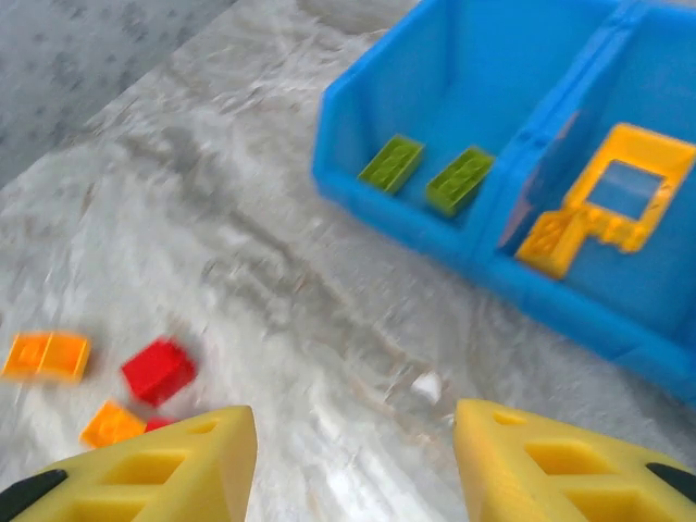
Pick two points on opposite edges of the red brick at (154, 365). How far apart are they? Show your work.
Real size ≈ 4.1 cm
Edges: (143, 350), (175, 393)
Apparent size = √((175 − 143)² + (393 − 350)²) = 54 px
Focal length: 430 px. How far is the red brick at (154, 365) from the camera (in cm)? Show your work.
Depth = focal length × real size / apparent size = 430 × 4.1 / 54 = 32.6 cm
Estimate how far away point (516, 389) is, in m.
0.300
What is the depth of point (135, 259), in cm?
40.9
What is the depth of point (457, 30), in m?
0.406
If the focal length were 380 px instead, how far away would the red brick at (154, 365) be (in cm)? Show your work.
Depth = focal length × real size / apparent size = 380 × 4.1 / 54 = 28.9 cm
